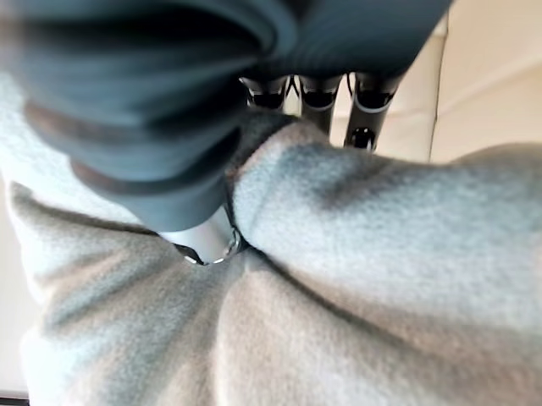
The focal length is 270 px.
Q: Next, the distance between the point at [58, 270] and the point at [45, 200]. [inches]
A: 1.0
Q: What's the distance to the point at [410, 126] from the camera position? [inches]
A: 24.0
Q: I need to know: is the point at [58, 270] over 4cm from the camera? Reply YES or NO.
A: YES
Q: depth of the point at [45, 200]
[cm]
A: 9.9
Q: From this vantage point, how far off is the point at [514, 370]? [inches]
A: 2.4
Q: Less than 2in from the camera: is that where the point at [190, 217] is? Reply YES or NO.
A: NO
